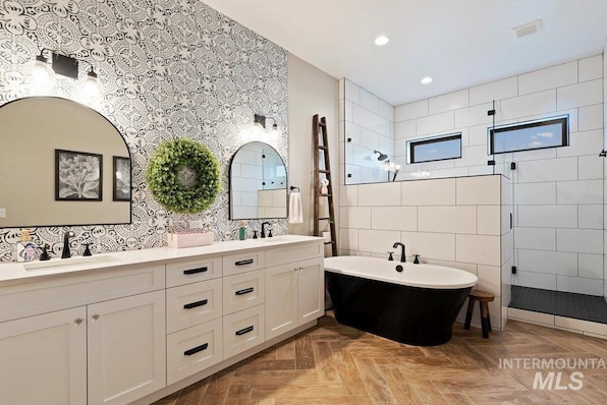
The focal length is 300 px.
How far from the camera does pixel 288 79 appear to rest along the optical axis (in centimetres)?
333

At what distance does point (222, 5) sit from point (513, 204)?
408 cm

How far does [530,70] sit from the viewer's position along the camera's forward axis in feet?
12.4

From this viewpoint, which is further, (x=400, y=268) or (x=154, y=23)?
(x=400, y=268)

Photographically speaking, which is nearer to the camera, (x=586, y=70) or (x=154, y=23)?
(x=154, y=23)

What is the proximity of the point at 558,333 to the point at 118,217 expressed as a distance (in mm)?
3864

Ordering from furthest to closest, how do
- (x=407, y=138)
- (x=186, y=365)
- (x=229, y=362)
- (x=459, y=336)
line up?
1. (x=407, y=138)
2. (x=459, y=336)
3. (x=229, y=362)
4. (x=186, y=365)

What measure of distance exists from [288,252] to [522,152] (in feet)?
11.1

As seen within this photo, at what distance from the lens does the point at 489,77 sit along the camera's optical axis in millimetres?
3968

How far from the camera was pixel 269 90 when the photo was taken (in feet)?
10.2

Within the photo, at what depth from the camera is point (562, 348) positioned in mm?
2529

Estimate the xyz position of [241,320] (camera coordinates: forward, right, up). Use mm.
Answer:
(2211, -456, -868)

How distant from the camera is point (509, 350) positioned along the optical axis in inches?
98.3

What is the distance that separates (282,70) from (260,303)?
7.87 ft

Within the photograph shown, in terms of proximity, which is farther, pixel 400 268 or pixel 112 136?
pixel 400 268

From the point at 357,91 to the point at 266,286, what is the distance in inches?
120

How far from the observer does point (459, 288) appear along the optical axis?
240 cm

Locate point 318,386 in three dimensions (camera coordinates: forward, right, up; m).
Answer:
(2.01, 0.10, -1.23)

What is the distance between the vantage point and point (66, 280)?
1.44 meters

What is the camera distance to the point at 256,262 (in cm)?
233

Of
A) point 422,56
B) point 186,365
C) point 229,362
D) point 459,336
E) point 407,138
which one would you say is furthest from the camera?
point 407,138

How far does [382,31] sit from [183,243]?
8.76ft

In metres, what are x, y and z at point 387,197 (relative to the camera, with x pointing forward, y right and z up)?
(3.61, 1.00, 0.05)
